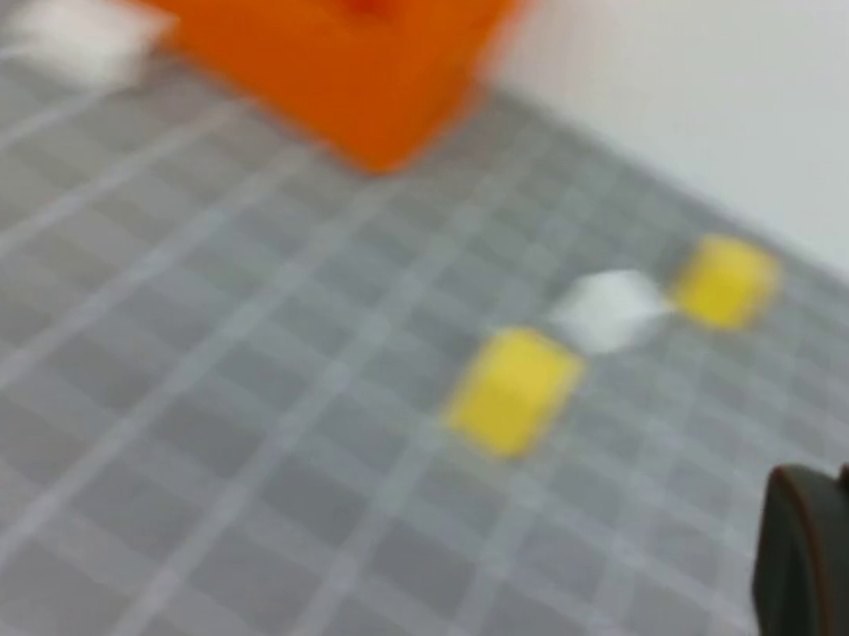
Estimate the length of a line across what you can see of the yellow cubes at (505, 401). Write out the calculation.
True size ≈ 5.5 cm
Opposite edges: (479, 444), (545, 338)
Apparent size = √((545 − 479)² + (444 − 338)²) = 125 px
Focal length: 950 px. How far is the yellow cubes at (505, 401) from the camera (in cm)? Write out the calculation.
Depth = focal length × true size ÷ apparent size = 950 × 5.5 ÷ 125 = 41.8 cm
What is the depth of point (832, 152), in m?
0.624
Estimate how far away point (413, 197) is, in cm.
53.1
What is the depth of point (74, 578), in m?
0.303
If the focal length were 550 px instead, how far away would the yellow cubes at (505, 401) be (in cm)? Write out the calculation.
Depth = focal length × true size ÷ apparent size = 550 × 5.5 ÷ 125 = 24.2 cm
